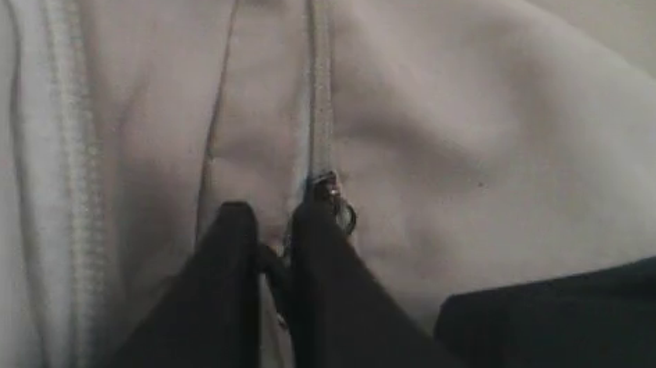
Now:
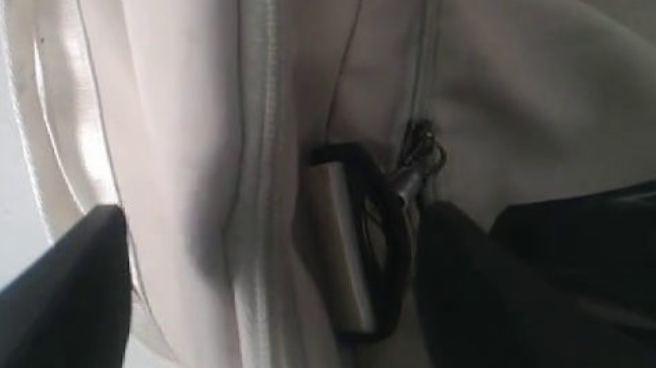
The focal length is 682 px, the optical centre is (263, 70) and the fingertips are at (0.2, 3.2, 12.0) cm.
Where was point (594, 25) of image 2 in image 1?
[506, 15]
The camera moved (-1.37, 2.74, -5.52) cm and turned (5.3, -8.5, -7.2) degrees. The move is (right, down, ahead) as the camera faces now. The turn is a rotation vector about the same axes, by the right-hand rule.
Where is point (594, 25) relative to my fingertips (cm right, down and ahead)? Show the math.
In image 1: (506, 15)
Lens distortion: small
With the camera's turn undone = (506, 15) rotated by (-5.3, 8.5, 7.2) degrees = (628, 116)
Shift in y = 116 - 25 = 91 px
Pixels from centre = 116 - 70 = 46 px
Depth = (focal length * move down - pixels from centre * move ahead) / shift = (682 * 2.74 - 46 * (-5.52)) / 91 = (1868.68 - (-253.92)) / 91 = 2122.6 / 91 = 23.3 cm
Right of the camera = (x - centre x) * depth / focal length = (594 - 263) * 23.3 / 682 = 11.3 cm
Down from the camera = (y - centre y) * depth / focal length = (25 - 70) * 23.3 / 682 = -1.5 cm
From the fingertips = (right, down, depth) - fingertips = (11.3, -1.5, 23.3) - (0.2, 3.2, 12.0) = (11.1, -4.7, 11.3) cm
Between the fingers? no
